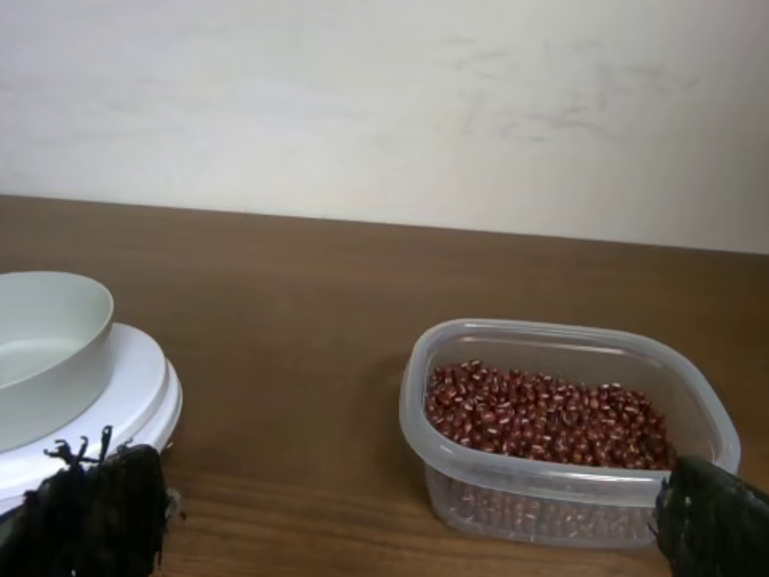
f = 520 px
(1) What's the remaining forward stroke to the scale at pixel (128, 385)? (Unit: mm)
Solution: 178 millimeters
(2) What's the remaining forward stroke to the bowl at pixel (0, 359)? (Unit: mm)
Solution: 190 millimeters
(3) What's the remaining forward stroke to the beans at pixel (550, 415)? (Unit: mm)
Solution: 156 millimeters
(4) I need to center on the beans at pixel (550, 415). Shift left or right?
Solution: Right
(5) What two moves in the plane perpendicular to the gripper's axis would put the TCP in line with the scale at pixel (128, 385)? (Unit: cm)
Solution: Left by 17.1 centimeters, down by 10.6 centimeters
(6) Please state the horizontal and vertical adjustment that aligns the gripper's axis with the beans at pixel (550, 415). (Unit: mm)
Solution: Right by 70 millimeters, down by 109 millimeters
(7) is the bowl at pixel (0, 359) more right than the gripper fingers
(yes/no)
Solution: No
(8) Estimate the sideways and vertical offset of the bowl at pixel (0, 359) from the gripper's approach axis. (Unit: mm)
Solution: Left by 253 millimeters, down by 97 millimeters
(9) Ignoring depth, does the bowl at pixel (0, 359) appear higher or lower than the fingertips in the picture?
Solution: Higher
